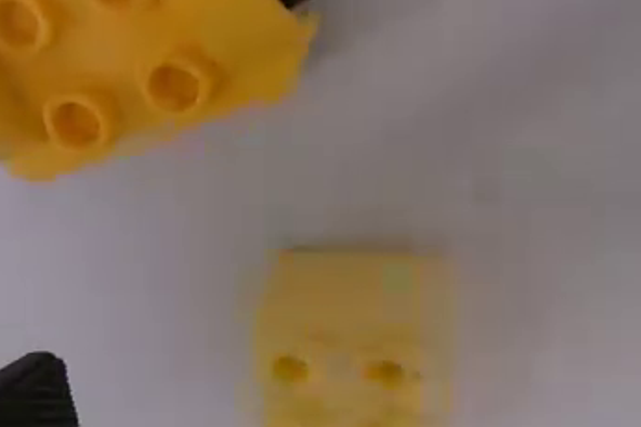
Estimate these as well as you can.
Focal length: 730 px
Operator: how much do we shift the wrist sideways to center the fingers on the small four-studded yellow block at pixel [357, 366]
Robot: Looks like 0.4 inches to the left.
Operator: how much further does the gripper need to advance to be level with the small four-studded yellow block at pixel [357, 366]
Robot: Roughly 0.7 inches.
